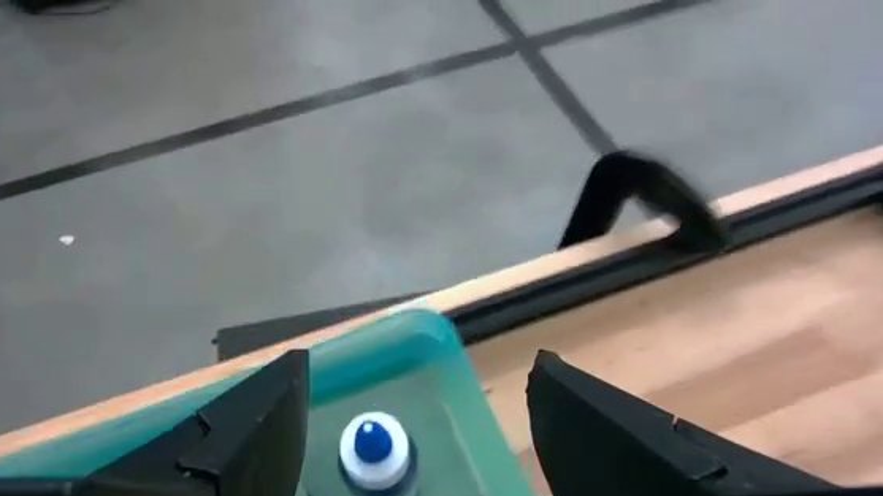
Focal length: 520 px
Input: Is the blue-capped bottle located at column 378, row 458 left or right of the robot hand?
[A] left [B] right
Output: [A]
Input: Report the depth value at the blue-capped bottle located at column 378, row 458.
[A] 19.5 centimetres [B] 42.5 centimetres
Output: [A]
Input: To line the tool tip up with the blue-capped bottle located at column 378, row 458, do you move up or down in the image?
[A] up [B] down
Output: [B]
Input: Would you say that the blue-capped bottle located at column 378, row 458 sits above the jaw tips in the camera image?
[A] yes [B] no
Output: [B]
